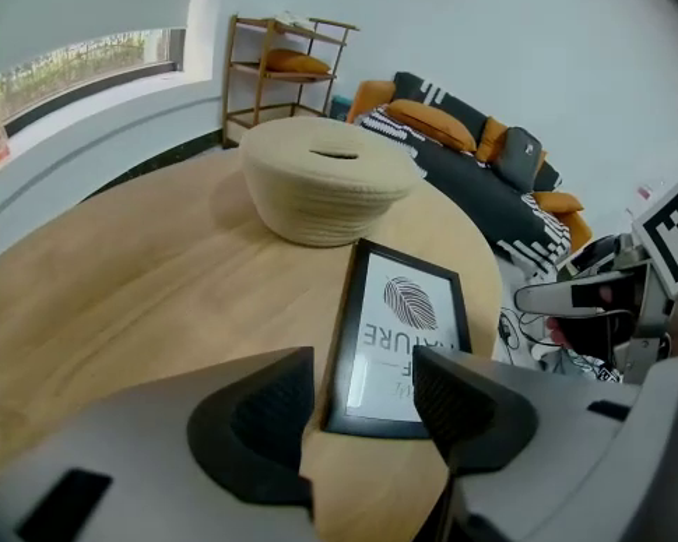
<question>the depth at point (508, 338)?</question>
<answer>97.6 centimetres.</answer>
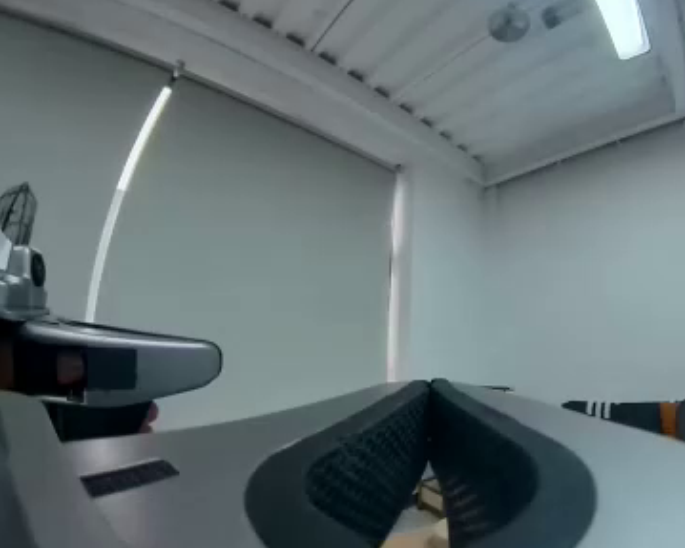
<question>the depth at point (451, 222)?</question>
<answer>270.7 centimetres.</answer>
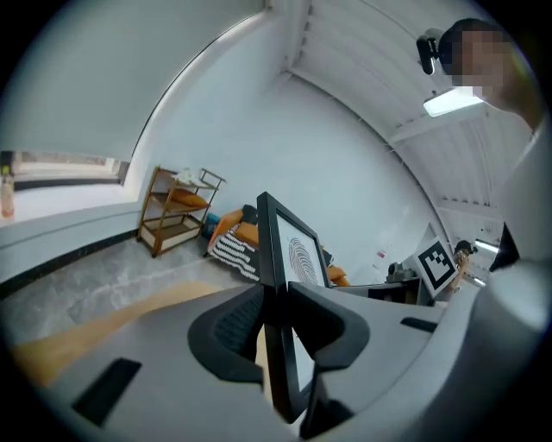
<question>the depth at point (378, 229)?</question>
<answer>225.7 centimetres.</answer>
